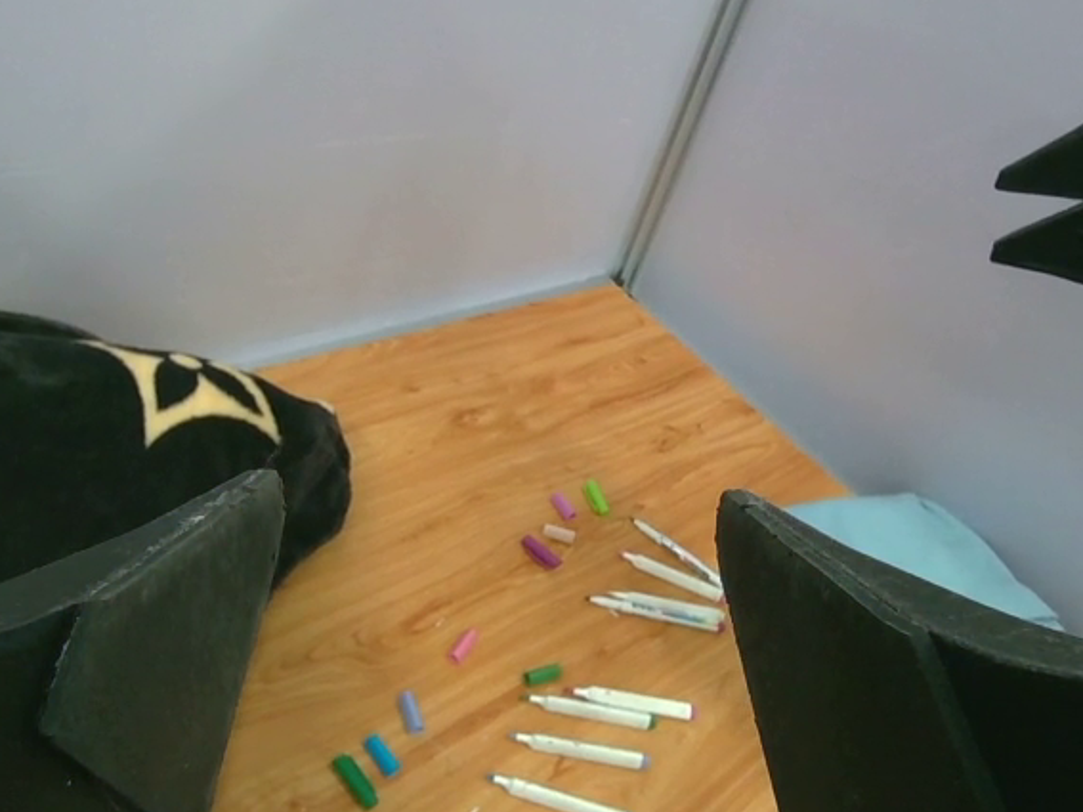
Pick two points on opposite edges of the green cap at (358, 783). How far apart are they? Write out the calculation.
Physical size ~ 3.9 cm
Opposite edges: (340, 757), (372, 804)
Apparent size = sqrt((372 - 340)**2 + (804 - 757)**2) = 57 px
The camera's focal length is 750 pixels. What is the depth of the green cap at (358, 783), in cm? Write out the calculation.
Distance = focal length * physical size / apparent size = 750 * 3.9 / 57 = 51.3 cm
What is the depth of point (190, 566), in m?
0.106
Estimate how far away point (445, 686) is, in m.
0.596
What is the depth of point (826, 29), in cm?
81.9
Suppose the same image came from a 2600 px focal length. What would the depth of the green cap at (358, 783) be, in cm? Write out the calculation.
Distance = focal length * physical size / apparent size = 2600 * 3.9 / 57 = 177.9 cm
